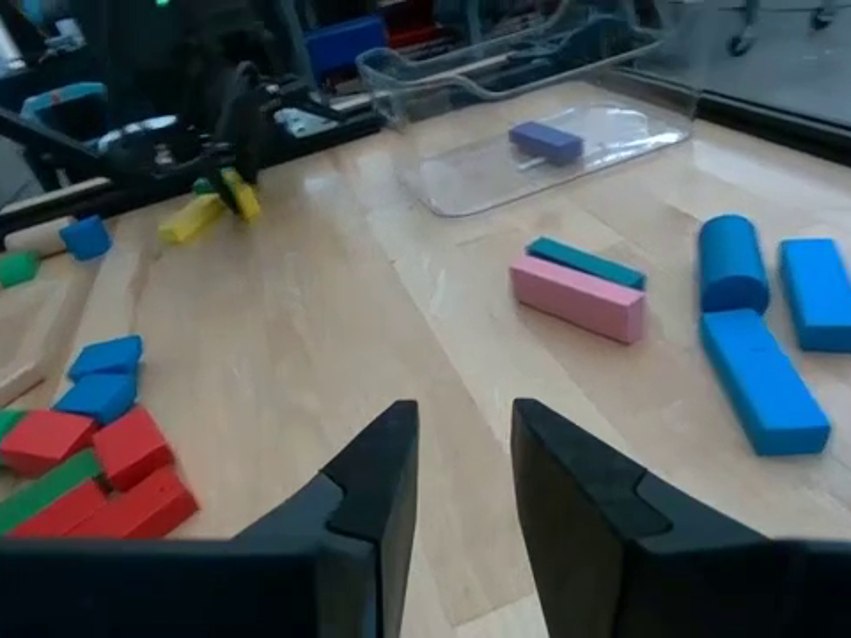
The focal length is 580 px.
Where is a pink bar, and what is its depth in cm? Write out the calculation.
Location: (566, 293)
Endpoints: (510, 278), (642, 320)
Apparent size = sqrt((642 - 510)^2 + (320 - 278)^2) = 139 px
Physical size: about 7.6 cm
Depth = focal length * physical size / apparent size = 580 * 7.6 / 139 = 31.7 cm
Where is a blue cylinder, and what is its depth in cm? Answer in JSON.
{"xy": [731, 264], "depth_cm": 27.4}
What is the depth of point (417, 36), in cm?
341.5
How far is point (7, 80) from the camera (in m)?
2.046
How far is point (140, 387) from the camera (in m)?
0.349
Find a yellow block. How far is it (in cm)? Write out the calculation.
Location: (199, 213)
Endpoints: (162, 240), (219, 198)
Apparent size = sqrt((219 - 162)^2 + (240 - 198)^2) = 71 px
Physical size: about 6.9 cm
Depth = focal length * physical size / apparent size = 580 * 6.9 / 71 = 56.4 cm
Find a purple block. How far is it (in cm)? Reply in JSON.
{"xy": [541, 140], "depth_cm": 43.0}
